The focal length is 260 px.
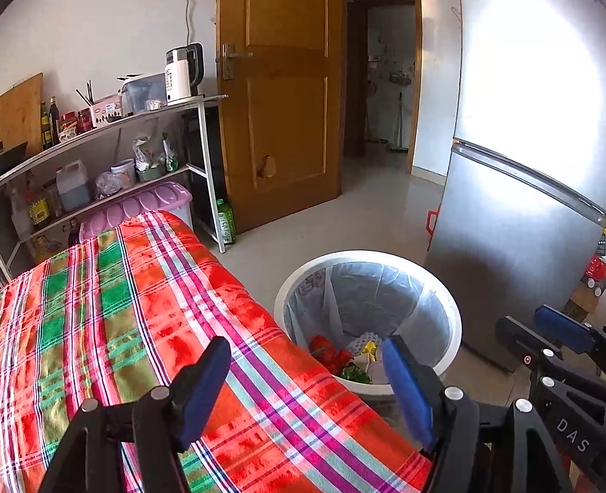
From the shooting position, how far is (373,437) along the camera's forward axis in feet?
0.478

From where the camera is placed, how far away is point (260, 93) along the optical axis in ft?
3.629

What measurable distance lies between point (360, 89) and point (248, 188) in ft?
7.102

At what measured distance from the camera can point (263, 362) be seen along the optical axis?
20.0 cm

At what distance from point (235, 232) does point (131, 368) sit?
3.785 feet

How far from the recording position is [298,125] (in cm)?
133.6

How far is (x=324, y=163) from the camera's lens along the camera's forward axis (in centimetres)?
158.1

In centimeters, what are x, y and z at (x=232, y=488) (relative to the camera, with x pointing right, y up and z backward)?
(-4.6, -15.2, -11.1)

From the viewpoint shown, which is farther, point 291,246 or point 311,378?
point 291,246

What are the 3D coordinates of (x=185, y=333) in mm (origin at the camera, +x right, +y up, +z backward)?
(-111, -80, -222)

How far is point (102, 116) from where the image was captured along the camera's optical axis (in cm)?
74.3

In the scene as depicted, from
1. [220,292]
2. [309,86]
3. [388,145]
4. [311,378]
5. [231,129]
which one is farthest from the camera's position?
[388,145]

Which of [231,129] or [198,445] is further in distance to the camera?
[231,129]

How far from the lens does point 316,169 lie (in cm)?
155.8

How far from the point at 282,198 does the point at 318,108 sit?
56.7 centimetres

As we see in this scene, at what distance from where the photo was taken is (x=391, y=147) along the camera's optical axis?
3240 mm

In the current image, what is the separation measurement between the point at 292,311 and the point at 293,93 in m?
1.242

